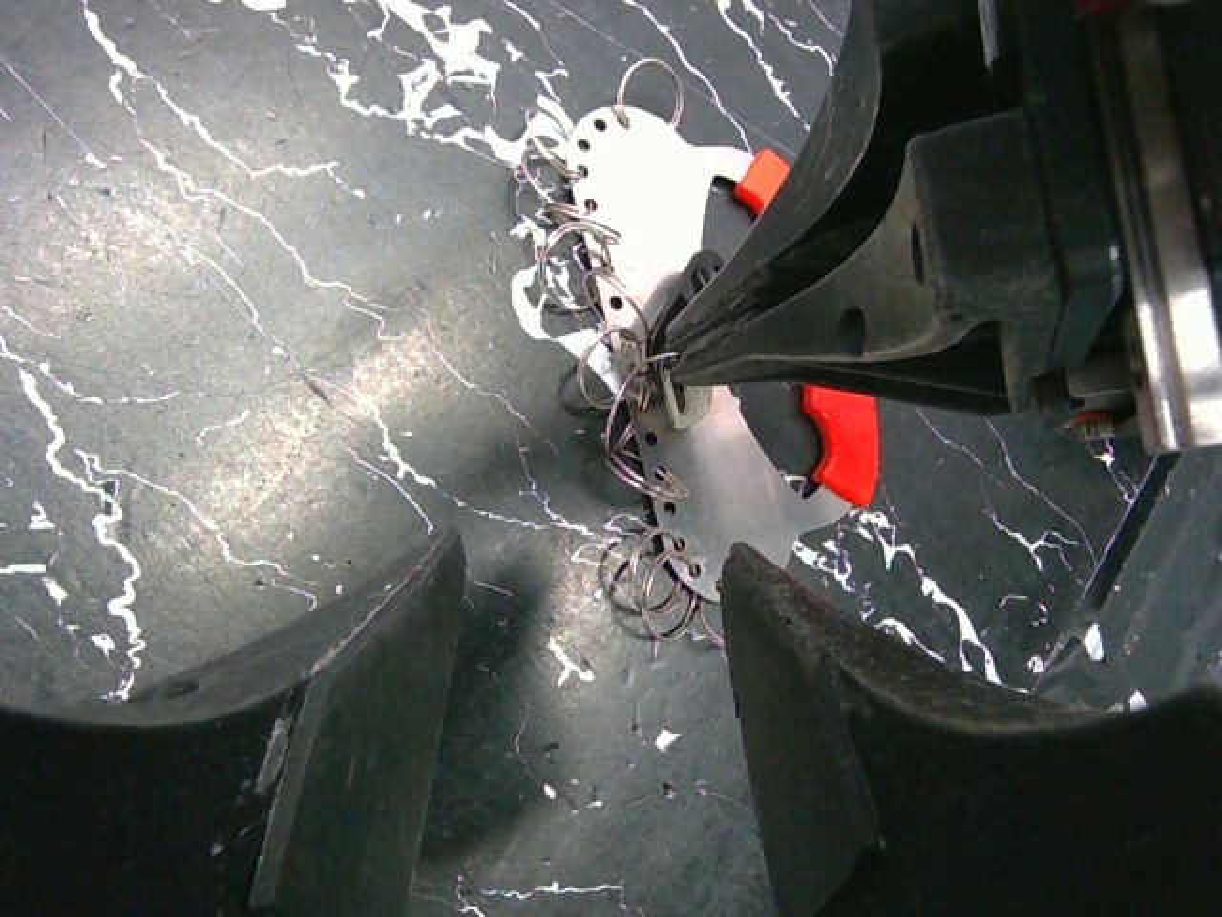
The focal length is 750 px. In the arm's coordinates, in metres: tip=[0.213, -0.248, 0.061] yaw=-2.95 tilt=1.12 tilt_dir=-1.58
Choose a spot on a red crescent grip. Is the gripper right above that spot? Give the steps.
Red crescent grip: at (846, 419)
Where the gripper would land: (518, 572)
Offset right in the picture ~ 0.103 m
Offset up in the picture ~ 0.050 m
Picture right, in the arm's axes = (cos(yaw), sin(yaw)) = (cos(-2.95), sin(-2.95)) = (-0.982, -0.190)
Picture up, in the arm's axes = (-sin(yaw), cos(yaw)) = (0.190, -0.982)
Move = offset right * picture right + offset up * picture up = 0.103 * (-0.982, -0.190) + 0.050 * (0.190, -0.982) = (-0.092, -0.069) m
Goal = tip + move = (0.213, -0.248) + (-0.092, -0.069) = (0.121, -0.317) m
Length of the move = sqrt((-0.092)**2 + (-0.069)**2) = 0.115 m
Lined up (within 0.02 m)? 0.115 >= 0.02, so no
